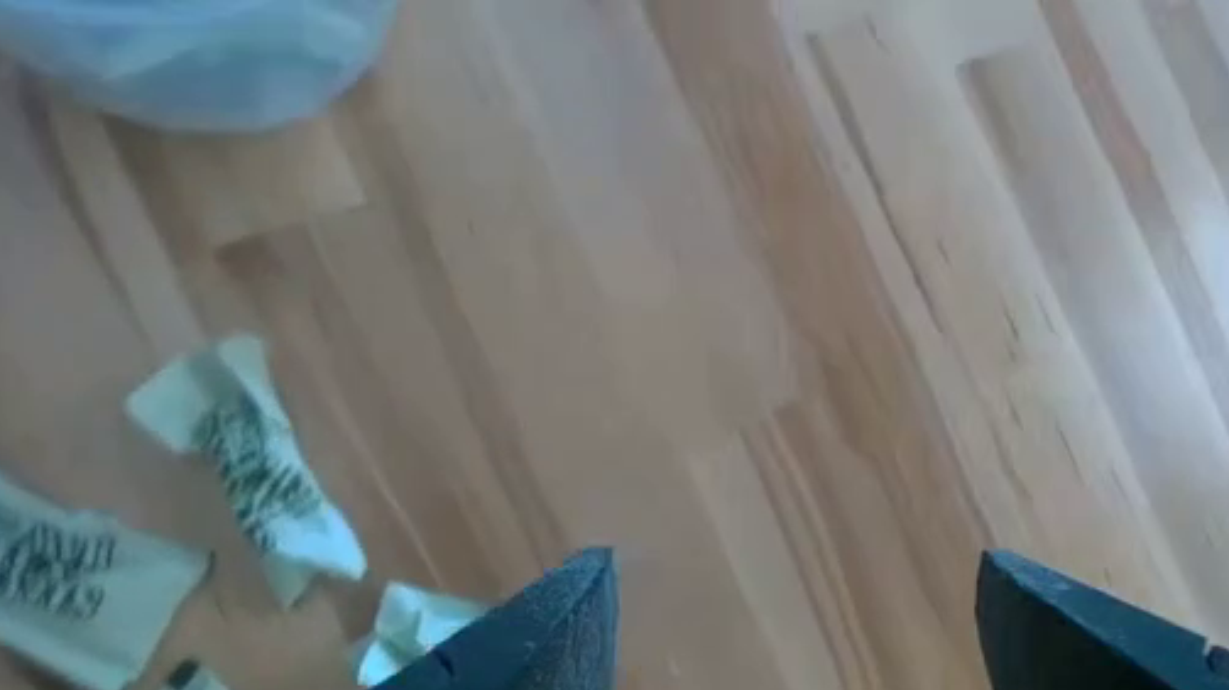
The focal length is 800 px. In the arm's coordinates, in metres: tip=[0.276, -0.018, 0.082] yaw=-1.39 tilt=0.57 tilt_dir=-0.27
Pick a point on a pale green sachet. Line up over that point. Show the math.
Pale green sachet: at (64, 586)
Going straight down, the gripper lands at: (669, 573)
Error right in the picture ≈ -0.125 m
Error up in the picture ≈ -0.003 m
Picture right, in the arm's axes = (cos(yaw), sin(yaw)) = (cos(-1.39), sin(-1.39)) = (0.180, -0.984)
Picture up, in the arm's axes = (-sin(yaw), cos(yaw)) = (0.984, 0.180)
Move = error right × picture right + error up × picture up = -0.125 × (0.180, -0.984) + (-0.003) × (0.984, 0.180) = (-0.025, 0.122) m
Goal = tip + move = (0.276, -0.018) + (-0.025, 0.122) = (0.251, 0.104) m
Length of the move = √((-0.025)² + 0.122²) = 0.125 m
Already lined up (within 0.02 m)? 0.125 ≥ 0.02, so no
